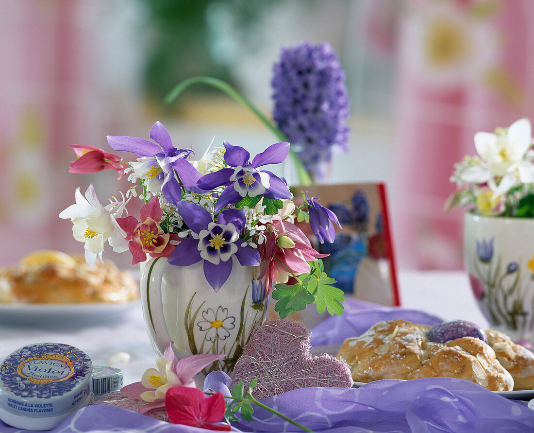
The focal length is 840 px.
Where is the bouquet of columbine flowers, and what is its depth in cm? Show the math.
Pixel: (208, 216)
Opposite edges: (70, 169), (326, 254)
Span in the image = √((326 − 70)² + (254 − 169)²) = 270 px
Real span ≈ 19.8 cm
Distance from the camera = focal length × real span / span in the image = 840 × 19.8 / 270 = 61.6 cm
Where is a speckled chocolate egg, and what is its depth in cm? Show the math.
Pixel: (455, 331)
Opposite edges: (426, 332), (483, 330)
Span in the image = √((483 − 426)² + (332 − 330)²) = 57 px
Real span ≈ 4.5 cm
Distance from the camera = focal length × real span / span in the image = 840 × 4.5 / 57 = 66.3 cm
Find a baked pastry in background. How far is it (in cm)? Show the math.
Pixel: (421, 356)
Opposite edges: (342, 346), (508, 372)
Span in the image = √((508 − 342)² + (372 − 346)²) = 168 px
Real span ≈ 12.8 cm
Distance from the camera = focal length × real span / span in the image = 840 × 12.8 / 168 = 64.0 cm
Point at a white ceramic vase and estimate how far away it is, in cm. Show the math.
Pixel: (200, 310)
Opposite edges: (141, 294), (262, 321)
Span in the image = √((262 − 141)² + (321 − 294)²) = 124 px
Real span ≈ 9.2 cm
Distance from the camera = focal length × real span / span in the image = 840 × 9.2 / 124 = 62.3 cm
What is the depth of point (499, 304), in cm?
86.0
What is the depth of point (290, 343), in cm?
62.1
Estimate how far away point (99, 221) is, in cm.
61.4
